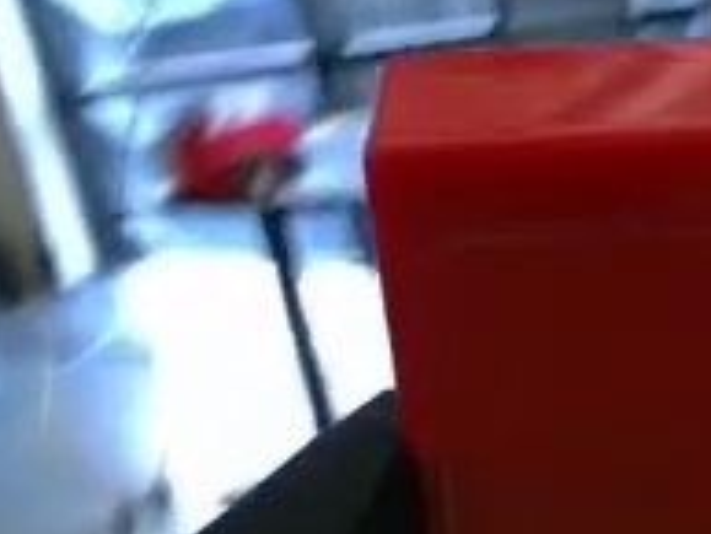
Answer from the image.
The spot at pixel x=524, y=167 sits 8 cm from the camera.
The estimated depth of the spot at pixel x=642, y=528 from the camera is 9 cm.
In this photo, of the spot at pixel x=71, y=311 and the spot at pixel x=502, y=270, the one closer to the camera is the spot at pixel x=502, y=270.
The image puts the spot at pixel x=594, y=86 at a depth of 8 cm.
